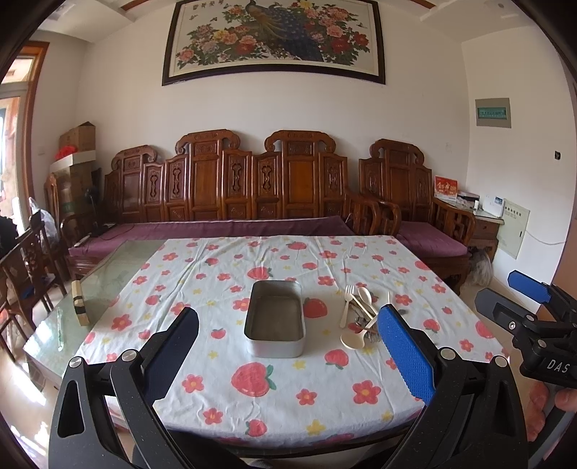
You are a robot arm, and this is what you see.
> From the camera, how far is pixel x=452, y=251?
Estimated at 1.10 m.
> What's the depth to pixel x=151, y=227?
1.40 m from the camera.
> How far is pixel x=114, y=127 from me, looking through this camera?
Around 1.32 m.
> how far pixel x=204, y=279 from pixel x=214, y=354
0.30 m
